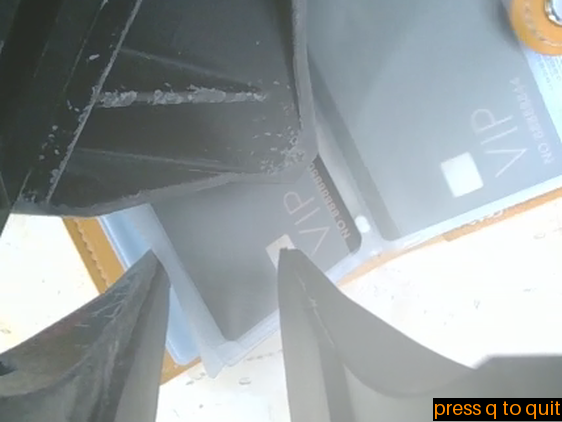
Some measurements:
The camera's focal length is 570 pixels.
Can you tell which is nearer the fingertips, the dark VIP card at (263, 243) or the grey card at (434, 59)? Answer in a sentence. Looking at the dark VIP card at (263, 243) and the grey card at (434, 59), the one closer to the robot's fingers is the dark VIP card.
